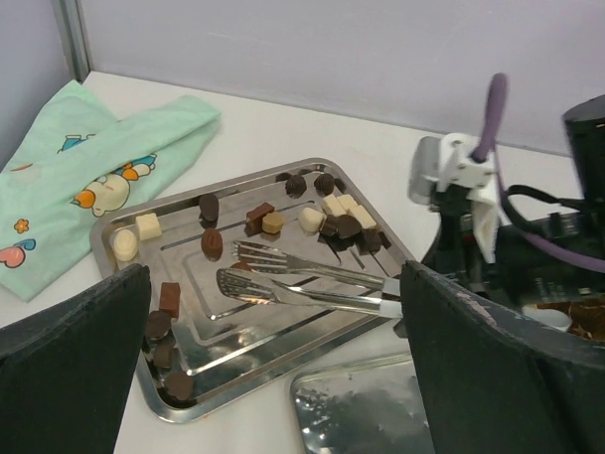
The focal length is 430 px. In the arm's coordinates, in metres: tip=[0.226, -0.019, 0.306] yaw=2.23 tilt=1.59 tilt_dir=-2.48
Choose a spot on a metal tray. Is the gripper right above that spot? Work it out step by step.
Metal tray: at (245, 342)
Spot straight below the gripper: below the picture
Error right in the picture: about 0.012 m
Error up in the picture: about 0.107 m
Picture right, in the arm's axes = (cos(yaw), sin(yaw)) = (cos(2.23), sin(2.23)) = (-0.612, 0.790)
Picture up, in the arm's axes = (-sin(yaw), cos(yaw)) = (-0.790, -0.612)
Move = error right * picture right + error up * picture up = 0.012 * (-0.612, 0.790) + 0.107 * (-0.790, -0.612) = (-0.092, -0.056) m
New position = tip + move = (0.226, -0.019) + (-0.092, -0.056) = (0.134, -0.075) m
Length of the move = sqrt((-0.092)^2 + (-0.056)^2) = 0.108 m
Lined up (within 0.02 m)? 0.108 >= 0.02, so no
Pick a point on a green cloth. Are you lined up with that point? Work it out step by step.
Green cloth: at (17, 221)
Spot straight below the gripper: below the picture
Error right in the picture: about -0.245 m
Error up in the picture: about 0.215 m
Picture right, in the arm's axes = (cos(yaw), sin(yaw)) = (cos(2.23), sin(2.23)) = (-0.612, 0.790)
Picture up, in the arm's axes = (-sin(yaw), cos(yaw)) = (-0.790, -0.612)
Move = error right * picture right + error up * picture up = -0.245 * (-0.612, 0.790) + 0.215 * (-0.790, -0.612) = (-0.020, -0.325) m
New position = tip + move = (0.226, -0.019) + (-0.020, -0.325) = (0.206, -0.344) m
Length of the move = sqrt((-0.020)^2 + (-0.325)^2) = 0.326 m
Lined up (within 0.02 m)? 0.326 >= 0.02, so no
